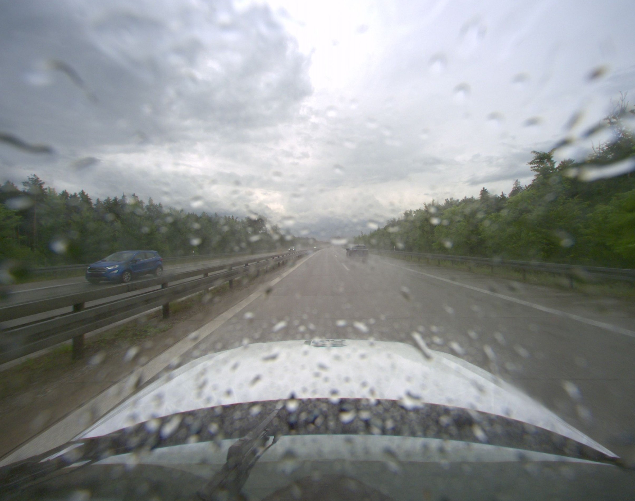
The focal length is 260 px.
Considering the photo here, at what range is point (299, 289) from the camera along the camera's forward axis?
888 centimetres

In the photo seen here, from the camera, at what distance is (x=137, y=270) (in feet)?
46.8

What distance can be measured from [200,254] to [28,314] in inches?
1585

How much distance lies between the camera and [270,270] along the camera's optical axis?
1624 centimetres

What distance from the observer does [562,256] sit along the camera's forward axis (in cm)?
1261

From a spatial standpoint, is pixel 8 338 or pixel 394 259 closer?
pixel 8 338

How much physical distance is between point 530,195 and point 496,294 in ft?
36.4

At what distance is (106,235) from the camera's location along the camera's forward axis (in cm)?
2256

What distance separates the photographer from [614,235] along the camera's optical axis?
10.0 meters

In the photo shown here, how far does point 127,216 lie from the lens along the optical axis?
25.4m

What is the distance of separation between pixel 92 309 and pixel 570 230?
1708 cm

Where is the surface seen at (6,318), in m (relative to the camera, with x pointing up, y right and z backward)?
(-0.74, -3.43, -2.91)

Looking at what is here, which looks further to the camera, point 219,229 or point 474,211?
point 219,229

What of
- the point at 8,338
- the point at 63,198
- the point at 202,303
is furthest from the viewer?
the point at 63,198

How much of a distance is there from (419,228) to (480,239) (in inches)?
394

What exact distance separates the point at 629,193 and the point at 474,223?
1119cm

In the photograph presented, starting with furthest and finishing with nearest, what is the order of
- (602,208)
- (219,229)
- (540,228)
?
(219,229) → (540,228) → (602,208)

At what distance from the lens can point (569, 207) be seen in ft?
39.2

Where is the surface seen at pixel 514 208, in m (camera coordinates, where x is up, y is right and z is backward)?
(2.47, 11.62, -14.92)

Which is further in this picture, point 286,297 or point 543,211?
point 543,211

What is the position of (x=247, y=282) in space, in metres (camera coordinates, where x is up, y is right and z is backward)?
(-1.37, -3.04, -11.26)

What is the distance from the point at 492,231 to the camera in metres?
16.4

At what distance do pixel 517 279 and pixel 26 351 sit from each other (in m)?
13.5
